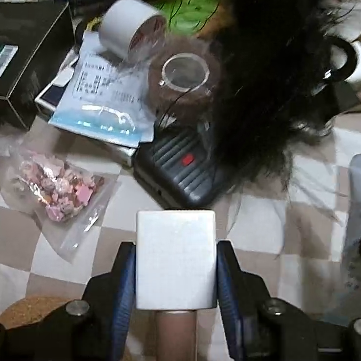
Tell me the distance between the camera and the white rectangular block at x=176, y=260. Give it in centimetres.

Around 10.9 cm

What distance separates the black box at x=0, y=64 from pixel x=257, y=199? Give it in centimetres.

Around 21.2 cm

camera distance: the brownish cylindrical stem at x=174, y=360 less than the light blue packet at x=103, y=118? (Y/N)

Y

Is the black box at x=0, y=64 nearer than 10 cm to the camera or not? (Y/N)

N

Range to pixel x=190, y=132? Give it in centimetres.

Around 20.3 cm

